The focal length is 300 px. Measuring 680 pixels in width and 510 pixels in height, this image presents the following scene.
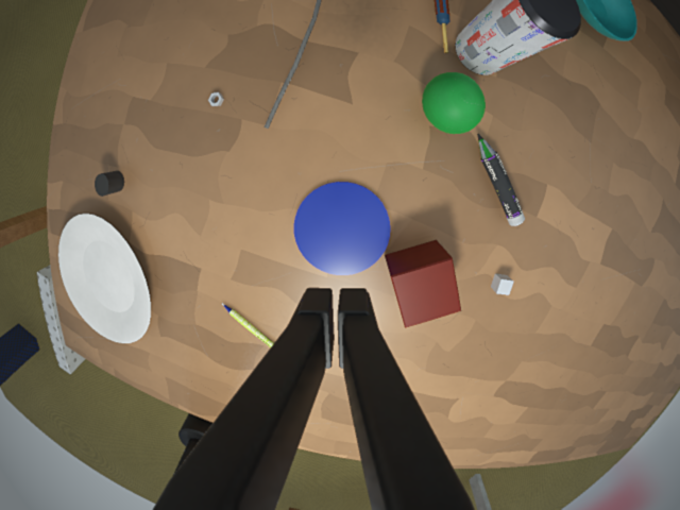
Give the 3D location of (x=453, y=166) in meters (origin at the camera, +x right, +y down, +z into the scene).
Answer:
(0.111, -0.087, 0.271)

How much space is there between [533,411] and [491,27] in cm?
54.5

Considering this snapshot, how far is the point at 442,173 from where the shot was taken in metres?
0.274

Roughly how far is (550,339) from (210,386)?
1.620ft

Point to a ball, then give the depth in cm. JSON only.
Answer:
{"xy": [454, 103], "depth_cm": 20.2}

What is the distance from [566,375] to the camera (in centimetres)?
36.2

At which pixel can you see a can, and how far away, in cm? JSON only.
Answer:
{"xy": [515, 32], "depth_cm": 13.6}

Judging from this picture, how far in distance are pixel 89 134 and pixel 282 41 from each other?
0.884ft

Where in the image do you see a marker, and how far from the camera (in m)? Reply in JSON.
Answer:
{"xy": [500, 183], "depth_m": 0.257}

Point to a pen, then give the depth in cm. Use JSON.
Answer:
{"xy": [249, 326], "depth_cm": 33.4}

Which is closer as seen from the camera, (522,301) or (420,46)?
(420,46)

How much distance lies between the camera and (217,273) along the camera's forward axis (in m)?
0.320

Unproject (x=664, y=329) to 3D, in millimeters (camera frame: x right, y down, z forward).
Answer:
(658, 154, 334)

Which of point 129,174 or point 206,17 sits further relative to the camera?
point 129,174

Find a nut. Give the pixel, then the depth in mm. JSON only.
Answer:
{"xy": [213, 97], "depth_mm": 252}

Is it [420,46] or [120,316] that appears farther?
[120,316]

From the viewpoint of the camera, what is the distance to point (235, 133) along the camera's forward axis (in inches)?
10.57

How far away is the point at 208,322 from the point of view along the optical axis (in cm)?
34.4

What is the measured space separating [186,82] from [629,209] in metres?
0.569

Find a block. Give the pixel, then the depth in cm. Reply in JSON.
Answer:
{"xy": [424, 283], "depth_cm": 25.3}

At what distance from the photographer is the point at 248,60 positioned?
0.796ft

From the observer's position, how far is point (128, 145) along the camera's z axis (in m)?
0.272

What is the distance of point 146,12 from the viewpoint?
216mm
